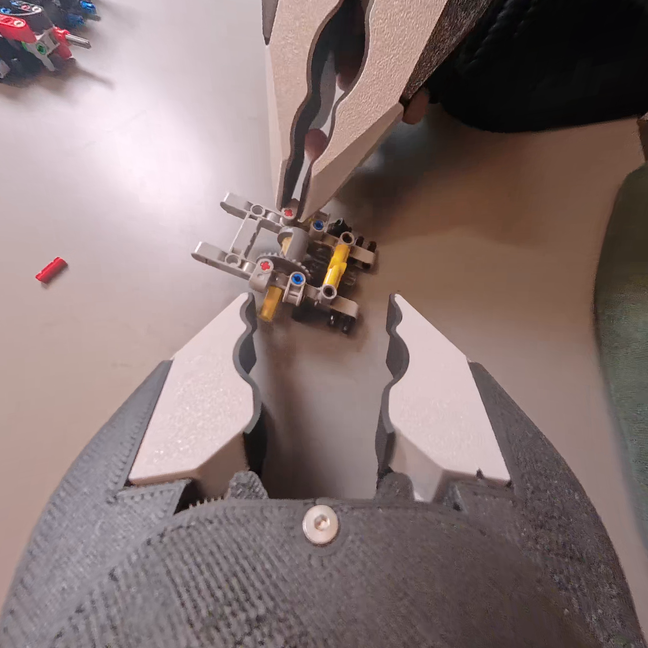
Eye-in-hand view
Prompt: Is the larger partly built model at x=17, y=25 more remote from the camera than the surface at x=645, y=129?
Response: no

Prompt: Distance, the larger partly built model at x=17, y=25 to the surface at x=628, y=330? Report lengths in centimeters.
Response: around 38.8 cm

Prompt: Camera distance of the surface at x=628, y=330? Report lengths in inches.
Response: around 5.9 in

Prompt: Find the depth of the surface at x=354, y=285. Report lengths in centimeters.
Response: around 16.7 cm

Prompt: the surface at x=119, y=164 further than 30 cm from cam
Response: no

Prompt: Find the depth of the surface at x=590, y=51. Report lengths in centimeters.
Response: around 20.6 cm

